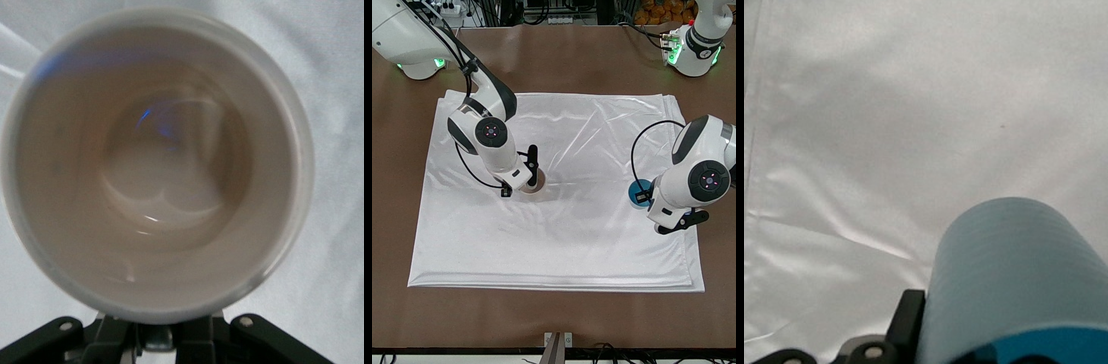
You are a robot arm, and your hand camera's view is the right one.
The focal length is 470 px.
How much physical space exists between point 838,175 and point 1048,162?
14.6 cm

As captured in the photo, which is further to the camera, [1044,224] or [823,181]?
[823,181]

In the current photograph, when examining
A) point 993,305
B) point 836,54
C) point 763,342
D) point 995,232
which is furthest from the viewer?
point 763,342

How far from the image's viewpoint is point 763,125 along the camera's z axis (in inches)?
12.88

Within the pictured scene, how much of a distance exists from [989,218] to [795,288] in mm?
253

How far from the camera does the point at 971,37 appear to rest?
0.28m

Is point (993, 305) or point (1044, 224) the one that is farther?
point (1044, 224)

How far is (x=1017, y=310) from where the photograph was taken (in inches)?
4.54

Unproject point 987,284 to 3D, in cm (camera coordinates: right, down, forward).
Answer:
(1.7, 2.8, 13.1)

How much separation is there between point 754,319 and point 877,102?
0.726ft

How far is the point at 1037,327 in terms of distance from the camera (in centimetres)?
10.9

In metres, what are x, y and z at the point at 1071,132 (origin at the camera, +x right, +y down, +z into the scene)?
(0.095, -0.032, 0.300)

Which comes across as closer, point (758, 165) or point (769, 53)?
point (769, 53)

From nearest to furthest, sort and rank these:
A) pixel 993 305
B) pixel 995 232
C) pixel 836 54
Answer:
pixel 993 305 < pixel 995 232 < pixel 836 54

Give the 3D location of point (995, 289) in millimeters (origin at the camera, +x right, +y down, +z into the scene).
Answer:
(19, 29, 128)

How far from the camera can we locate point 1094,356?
0.17m

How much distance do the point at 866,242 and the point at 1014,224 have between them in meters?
0.21

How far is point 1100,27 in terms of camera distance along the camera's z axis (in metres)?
0.27

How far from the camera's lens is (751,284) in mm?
389

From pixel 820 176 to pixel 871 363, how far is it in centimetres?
23.5

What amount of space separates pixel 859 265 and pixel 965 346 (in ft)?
0.87

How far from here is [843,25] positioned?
291 millimetres

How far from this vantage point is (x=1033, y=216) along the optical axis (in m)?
0.18
